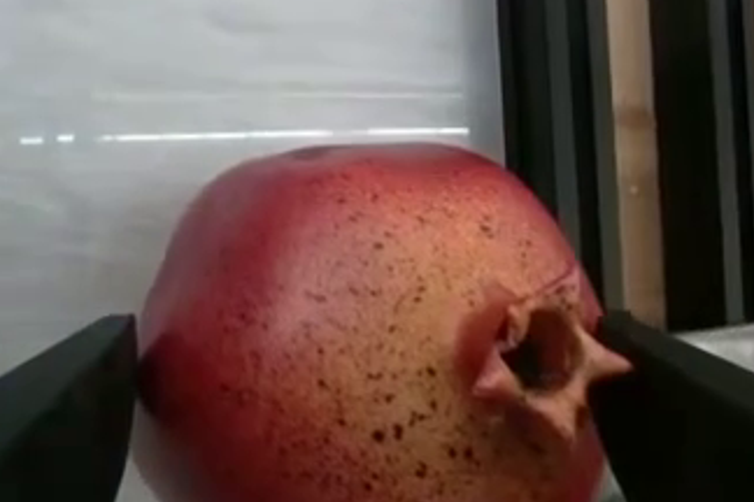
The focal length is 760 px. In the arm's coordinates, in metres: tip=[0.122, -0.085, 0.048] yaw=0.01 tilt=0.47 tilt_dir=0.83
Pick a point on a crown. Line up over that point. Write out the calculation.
Crown: at (536, 354)
Spot straight below the gripper: (383, 361)
Error right in the picture ≈ 0.015 m
Error up in the picture ≈ 0.003 m
Picture right, in the arm's axes = (cos(yaw), sin(yaw)) = (cos(0.01), sin(0.01)) = (1.000, 0.010)
Picture up, in the arm's axes = (-sin(yaw), cos(yaw)) = (-0.010, 1.000)
Move = error right × picture right + error up × picture up = 0.015 × (1.000, 0.010) + 0.003 × (-0.010, 1.000) = (0.015, 0.003) m
New position = tip + move = (0.122, -0.085) + (0.015, 0.003) = (0.137, -0.082) m
Distance to move = √(0.015² + 0.003²) = 0.015 m
Lined up already (within 0.02 m)? 0.015 < 0.02, so yes
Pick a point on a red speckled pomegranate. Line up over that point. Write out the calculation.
Red speckled pomegranate: at (361, 393)
Spot straight below the gripper: (383, 361)
Error right in the picture ≈ -0.009 m
Error up in the picture ≈ -0.001 m
Picture right, in the arm's axes = (cos(yaw), sin(yaw)) = (cos(0.01), sin(0.01)) = (1.000, 0.010)
Picture up, in the arm's axes = (-sin(yaw), cos(yaw)) = (-0.010, 1.000)
Move = error right × picture right + error up × picture up = -0.009 × (1.000, 0.010) + (-0.001) × (-0.010, 1.000) = (-0.009, -0.001) m
New position = tip + move = (0.122, -0.085) + (-0.009, -0.001) = (0.113, -0.086) m
Distance to move = √((-0.009)² + (-0.001)²) = 0.009 m
Lined up already (within 0.02 m)? 0.009 < 0.02, so yes
